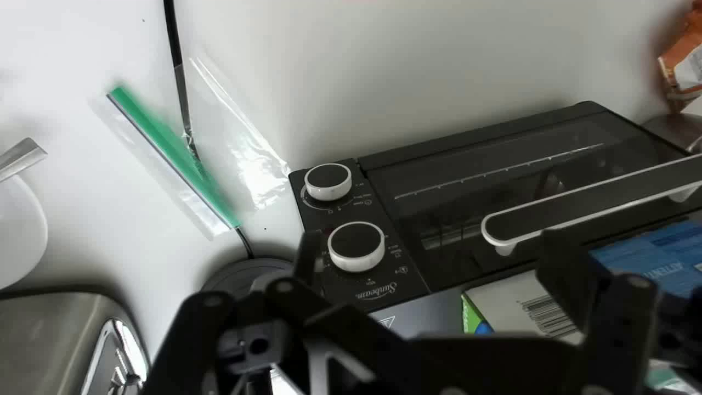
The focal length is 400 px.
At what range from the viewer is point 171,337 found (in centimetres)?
9.4

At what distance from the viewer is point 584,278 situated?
0.418 feet

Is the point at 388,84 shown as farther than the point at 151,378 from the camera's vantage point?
Yes

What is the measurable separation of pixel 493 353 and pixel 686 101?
23.20 inches

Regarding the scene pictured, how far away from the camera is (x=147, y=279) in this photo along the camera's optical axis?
0.436 m

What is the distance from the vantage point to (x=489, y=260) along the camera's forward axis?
0.294 meters

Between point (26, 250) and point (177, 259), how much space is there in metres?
0.132

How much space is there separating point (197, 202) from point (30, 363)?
188 millimetres

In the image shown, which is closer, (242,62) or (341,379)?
(341,379)

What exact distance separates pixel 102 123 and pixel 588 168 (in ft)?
1.439

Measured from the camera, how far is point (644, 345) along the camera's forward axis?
83 millimetres

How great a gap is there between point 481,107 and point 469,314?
0.256 meters

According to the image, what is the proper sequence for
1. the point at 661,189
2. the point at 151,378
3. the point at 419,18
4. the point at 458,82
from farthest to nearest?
1. the point at 458,82
2. the point at 419,18
3. the point at 661,189
4. the point at 151,378

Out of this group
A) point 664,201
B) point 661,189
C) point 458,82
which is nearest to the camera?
point 661,189

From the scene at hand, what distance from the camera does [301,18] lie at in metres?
0.357

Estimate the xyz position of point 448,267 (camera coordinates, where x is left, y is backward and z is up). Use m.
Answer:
(-0.068, -0.292, -0.049)

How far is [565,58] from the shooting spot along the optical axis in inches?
17.50

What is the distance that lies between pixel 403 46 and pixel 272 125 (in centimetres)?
15.0

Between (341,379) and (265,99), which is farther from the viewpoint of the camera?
(265,99)

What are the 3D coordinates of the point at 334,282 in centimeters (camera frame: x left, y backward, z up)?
(1.4, -28.6, -5.9)

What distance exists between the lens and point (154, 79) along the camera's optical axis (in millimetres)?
348

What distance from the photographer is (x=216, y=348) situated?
90 millimetres

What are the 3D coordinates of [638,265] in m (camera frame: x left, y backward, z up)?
(-0.197, -0.279, -0.046)
